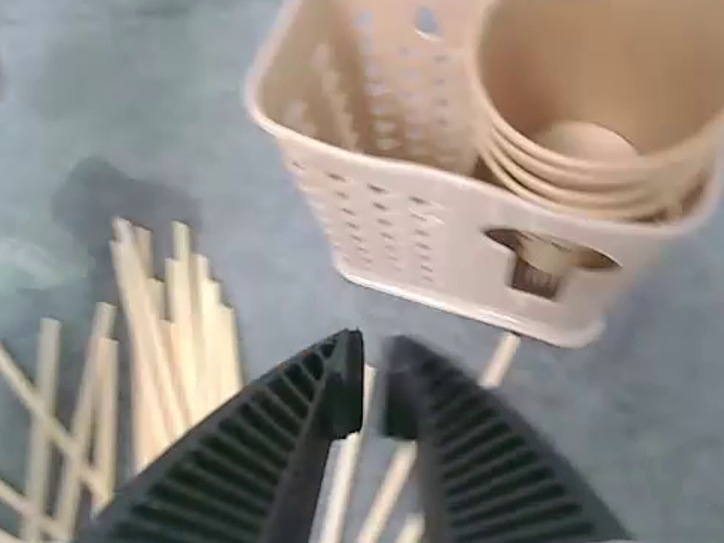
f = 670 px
Question: The chopsticks located at column 159, row 332 and point column 134, row 463: distance? Use a full sentence.
Answer: The segment joining the chopsticks located at column 159, row 332 and point column 134, row 463 has a length of 6.4 cm.

Question: The basket located at column 382, row 168 and point column 651, row 2: distance? Use a full sentence.
Answer: The segment joining the basket located at column 382, row 168 and point column 651, row 2 has a length of 9.3 cm.

Question: Point column 448, row 9 and point column 617, row 433: distance? Use a full sentence.
Answer: The segment joining point column 448, row 9 and point column 617, row 433 has a length of 20.9 cm.

